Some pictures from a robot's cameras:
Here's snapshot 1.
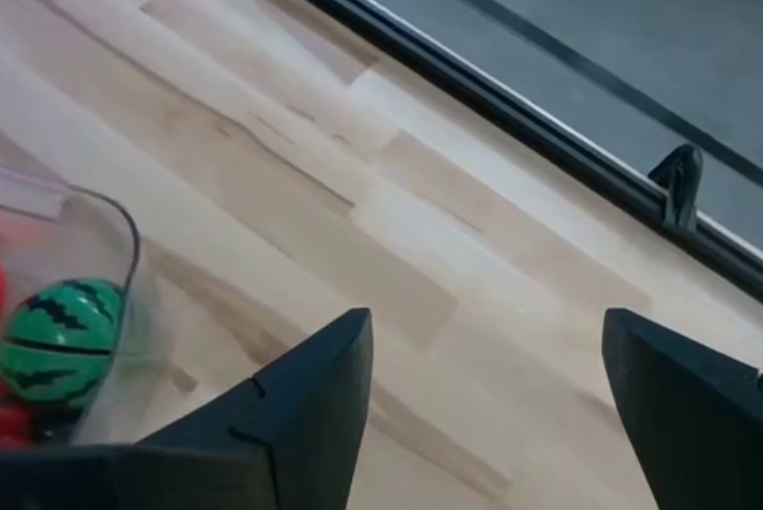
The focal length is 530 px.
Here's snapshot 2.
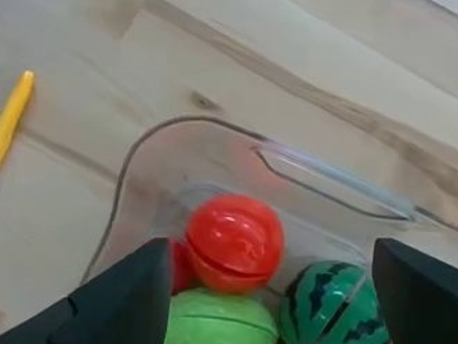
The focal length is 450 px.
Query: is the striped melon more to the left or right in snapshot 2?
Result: right
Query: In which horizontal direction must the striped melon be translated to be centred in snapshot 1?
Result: right
